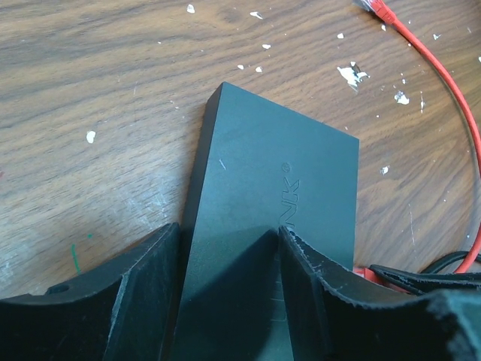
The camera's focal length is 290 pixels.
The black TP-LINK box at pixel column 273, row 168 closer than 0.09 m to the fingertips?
yes
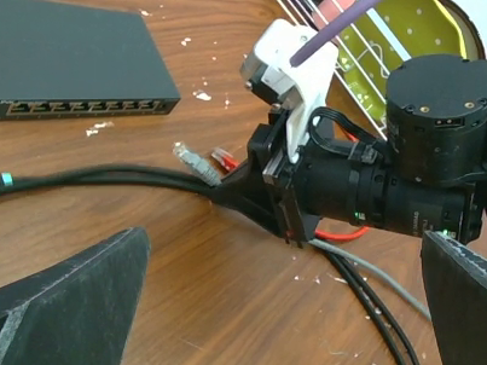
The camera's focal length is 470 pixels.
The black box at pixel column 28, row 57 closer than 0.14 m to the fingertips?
no
